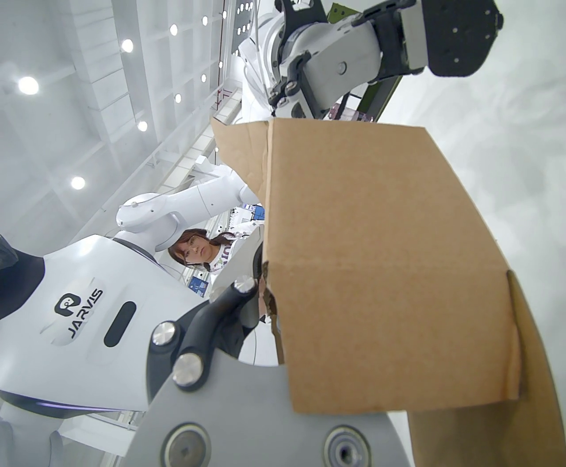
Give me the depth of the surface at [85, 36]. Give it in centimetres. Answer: 298.4 cm
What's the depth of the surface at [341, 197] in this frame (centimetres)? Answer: 7.8 cm
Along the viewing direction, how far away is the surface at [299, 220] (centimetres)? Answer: 7.1 cm
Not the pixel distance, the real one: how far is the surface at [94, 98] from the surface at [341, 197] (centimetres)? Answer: 524.9 cm
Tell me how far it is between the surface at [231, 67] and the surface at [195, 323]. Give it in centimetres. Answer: 706.2 cm
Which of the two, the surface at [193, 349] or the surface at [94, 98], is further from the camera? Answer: the surface at [94, 98]
